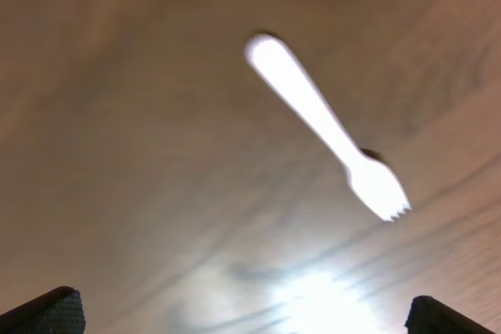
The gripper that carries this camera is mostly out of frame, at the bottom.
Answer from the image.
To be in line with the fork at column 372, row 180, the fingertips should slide 9.1cm right.
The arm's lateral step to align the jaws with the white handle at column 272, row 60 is 1.9cm right.
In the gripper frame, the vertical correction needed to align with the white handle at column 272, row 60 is 5.5cm up.
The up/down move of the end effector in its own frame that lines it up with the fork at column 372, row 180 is 2.4cm down.
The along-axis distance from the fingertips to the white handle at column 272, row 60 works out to 17.1cm.
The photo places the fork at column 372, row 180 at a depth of 24.5cm.
